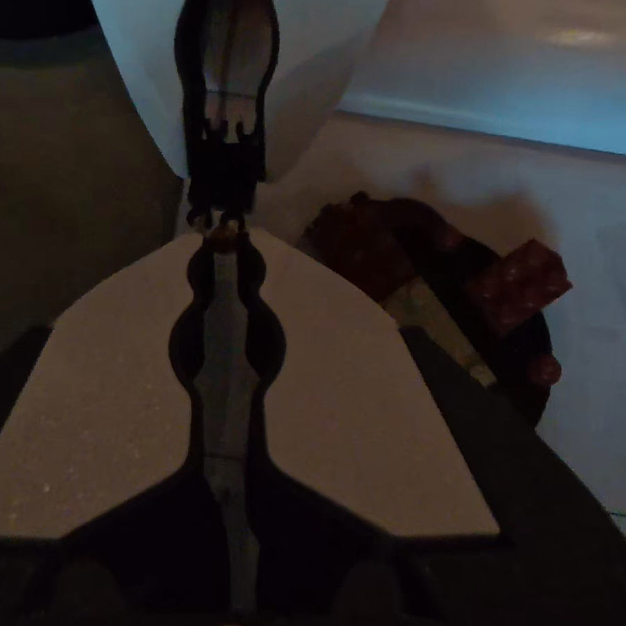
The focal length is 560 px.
Is the surface at [92, 205] more than 30 centimetres from where the picture was taken? Answer yes or no.
Answer: No
Is the surface at [516, 128] more than 10 centimetres from where the picture was taken? Answer yes or no.
Answer: Yes
Is the surface at [101, 246] more than 9 centimetres from where the picture was taken? Answer yes or no.
Answer: Yes
Is the surface at [92, 322] more than 7 centimetres from where the picture was taken? Answer yes or no.
Answer: Yes
Is the surface at [74, 498] more than 11 centimetres from where the picture was taken? Answer yes or no.
Answer: No
Is the surface at [371, 104] more than 8 centimetres from where the picture was taken? Answer yes or no.
Answer: Yes
Where along the depth axis is the surface at [533, 474], counting from the camera (centimetres)? Tell me briefly.
Answer: Depth: 7.7 centimetres.
